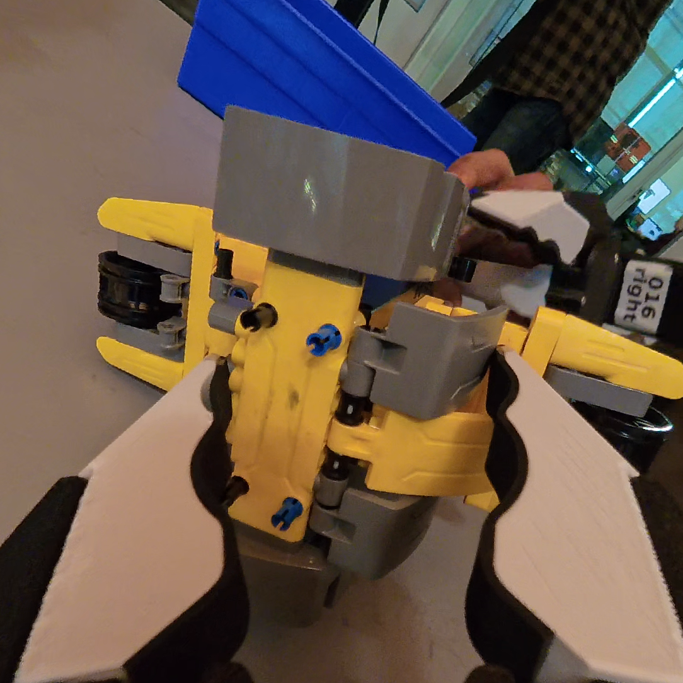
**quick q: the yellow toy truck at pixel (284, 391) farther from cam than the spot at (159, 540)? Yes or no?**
Yes.

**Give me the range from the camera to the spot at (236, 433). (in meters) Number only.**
0.132

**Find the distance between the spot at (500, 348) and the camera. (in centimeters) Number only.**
13.4

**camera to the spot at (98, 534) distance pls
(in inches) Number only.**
3.0

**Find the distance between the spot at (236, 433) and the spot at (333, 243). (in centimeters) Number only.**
5.7

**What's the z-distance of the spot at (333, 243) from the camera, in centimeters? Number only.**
10.6

